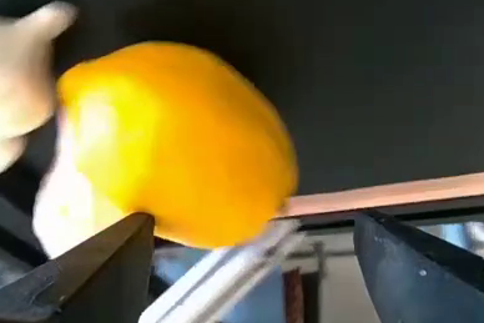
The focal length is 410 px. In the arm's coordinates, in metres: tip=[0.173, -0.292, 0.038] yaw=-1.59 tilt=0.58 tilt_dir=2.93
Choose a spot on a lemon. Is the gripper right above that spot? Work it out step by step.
Lemon: at (177, 140)
Going straight down, the gripper lands at: (257, 202)
Gap right in the image ≈ -0.022 m
Gap up in the image ≈ 0.020 m
Image right, in the arm's axes = (cos(yaw), sin(yaw)) = (cos(-1.59), sin(-1.59)) = (-0.019, -1.000)
Image up, in the arm's axes = (-sin(yaw), cos(yaw)) = (1.000, -0.019)
Move = gap right * image right + gap up * image up = -0.022 * (-0.019, -1.000) + 0.020 * (1.000, -0.019) = (0.020, 0.022) m
Goal = tip + move = (0.173, -0.292) + (0.020, 0.022) = (0.193, -0.270) m
Length of the move = sqrt(0.020^2 + 0.022^2) = 0.030 m
Lined up (within 0.02 m)? 0.030 >= 0.02, so no
